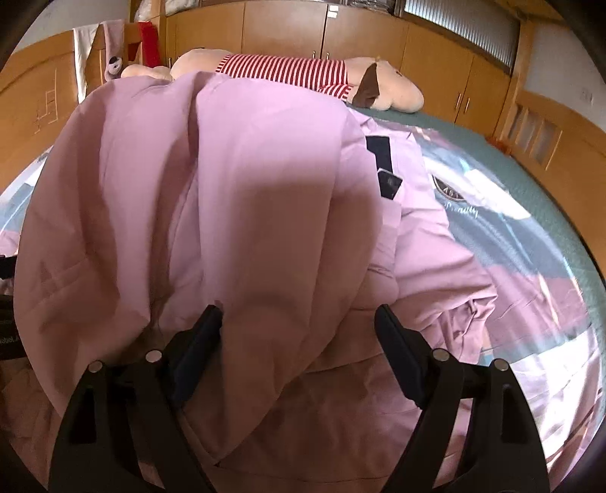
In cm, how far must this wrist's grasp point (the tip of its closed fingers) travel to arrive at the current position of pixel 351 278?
3.4

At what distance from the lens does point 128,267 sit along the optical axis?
100 mm

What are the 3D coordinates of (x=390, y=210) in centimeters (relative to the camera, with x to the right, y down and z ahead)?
(7.7, -3.2, 18.8)

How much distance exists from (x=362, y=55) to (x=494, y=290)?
1128 mm

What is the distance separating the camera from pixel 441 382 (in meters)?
0.06

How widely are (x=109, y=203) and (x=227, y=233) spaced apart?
0.246 feet

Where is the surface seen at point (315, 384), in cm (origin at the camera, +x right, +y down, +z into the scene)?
(0.8, 7.4, 11.0)

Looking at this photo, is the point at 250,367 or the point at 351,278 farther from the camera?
the point at 351,278

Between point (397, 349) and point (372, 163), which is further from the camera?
point (372, 163)

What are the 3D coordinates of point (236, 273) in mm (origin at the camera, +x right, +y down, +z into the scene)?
(-30, 12, 108)

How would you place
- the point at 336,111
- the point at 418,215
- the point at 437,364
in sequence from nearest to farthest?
the point at 437,364
the point at 336,111
the point at 418,215

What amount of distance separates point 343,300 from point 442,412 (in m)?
0.09

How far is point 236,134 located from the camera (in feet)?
0.42

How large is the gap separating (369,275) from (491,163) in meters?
0.81

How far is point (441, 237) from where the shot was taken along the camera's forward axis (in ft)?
0.60

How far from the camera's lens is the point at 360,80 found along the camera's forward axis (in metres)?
0.66

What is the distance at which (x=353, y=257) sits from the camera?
5.26 inches

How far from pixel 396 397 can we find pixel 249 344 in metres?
0.09

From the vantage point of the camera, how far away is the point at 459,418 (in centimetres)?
8.3

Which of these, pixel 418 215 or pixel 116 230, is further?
pixel 418 215

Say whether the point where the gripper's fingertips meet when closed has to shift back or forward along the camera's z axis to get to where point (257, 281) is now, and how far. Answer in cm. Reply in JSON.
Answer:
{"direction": "back", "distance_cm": 2.3}

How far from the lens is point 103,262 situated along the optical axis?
0.313 feet

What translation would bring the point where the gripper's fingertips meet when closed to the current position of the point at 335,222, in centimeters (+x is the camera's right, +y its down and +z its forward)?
(1.9, -5.1, 0.6)

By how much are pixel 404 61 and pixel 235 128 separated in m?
1.15

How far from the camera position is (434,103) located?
2.859ft

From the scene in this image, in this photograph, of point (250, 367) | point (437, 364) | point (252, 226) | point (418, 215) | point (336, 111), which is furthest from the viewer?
point (418, 215)

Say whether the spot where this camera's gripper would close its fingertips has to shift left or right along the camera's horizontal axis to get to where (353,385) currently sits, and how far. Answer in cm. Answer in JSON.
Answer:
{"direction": "right", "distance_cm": 2.8}
